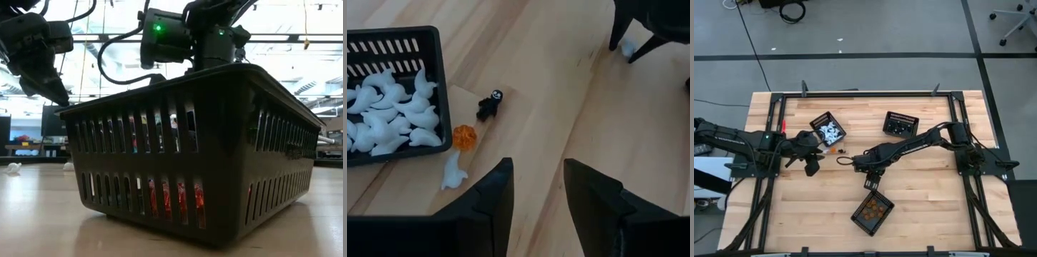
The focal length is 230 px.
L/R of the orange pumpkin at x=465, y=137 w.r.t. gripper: Left
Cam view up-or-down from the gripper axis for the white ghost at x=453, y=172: Down
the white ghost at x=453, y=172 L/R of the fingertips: Left
